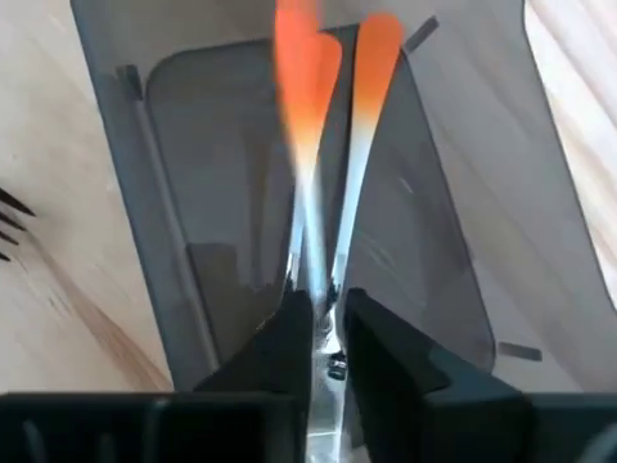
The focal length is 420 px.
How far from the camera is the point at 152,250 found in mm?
160

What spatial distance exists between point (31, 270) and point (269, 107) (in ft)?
0.368

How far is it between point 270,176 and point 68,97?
0.277ft

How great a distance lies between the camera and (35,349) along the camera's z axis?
0.146 metres

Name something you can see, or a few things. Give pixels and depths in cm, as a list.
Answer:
- bin (463, 259): 19.7 cm
- orange handle (302, 70): 17.7 cm
- thin silver shaft (316, 261): 16.6 cm

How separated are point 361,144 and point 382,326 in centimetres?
11.4

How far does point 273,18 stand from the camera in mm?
184

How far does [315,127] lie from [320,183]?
2.3cm

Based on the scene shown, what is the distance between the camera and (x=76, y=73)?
160mm

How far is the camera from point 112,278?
0.510 ft

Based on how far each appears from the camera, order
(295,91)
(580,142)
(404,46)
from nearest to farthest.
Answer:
(295,91)
(404,46)
(580,142)

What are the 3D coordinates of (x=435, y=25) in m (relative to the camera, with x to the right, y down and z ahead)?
(0.062, -0.102, 0.207)

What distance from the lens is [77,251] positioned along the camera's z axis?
15.3cm

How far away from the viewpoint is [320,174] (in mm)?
178

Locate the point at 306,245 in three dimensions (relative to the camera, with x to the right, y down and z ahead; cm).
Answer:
(-0.1, 0.5, 16.8)

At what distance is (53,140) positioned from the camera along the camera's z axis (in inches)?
6.11

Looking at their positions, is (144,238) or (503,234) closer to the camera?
(144,238)

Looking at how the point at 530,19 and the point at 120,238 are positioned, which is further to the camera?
the point at 530,19
